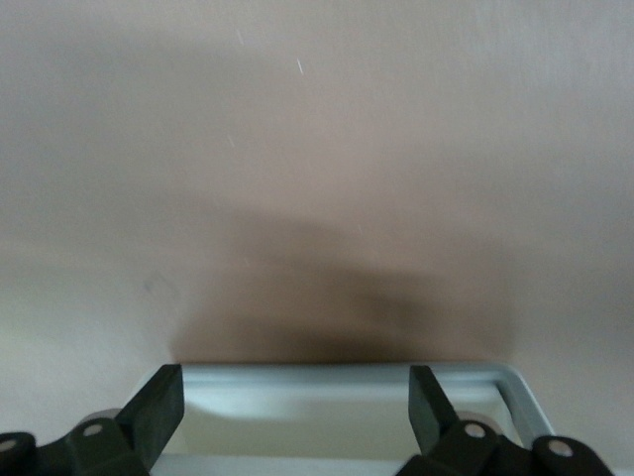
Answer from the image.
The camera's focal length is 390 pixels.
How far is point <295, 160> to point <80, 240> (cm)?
About 16.6 cm, straight-line.

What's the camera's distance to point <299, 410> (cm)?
Around 29.2 cm.

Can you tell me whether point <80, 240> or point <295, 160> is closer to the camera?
Looks like point <295, 160>.

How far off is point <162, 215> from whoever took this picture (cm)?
It's about 25.5 cm away.

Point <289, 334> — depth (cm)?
29.1 cm.

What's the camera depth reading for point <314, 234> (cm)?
It's roughly 25.2 cm from the lens.

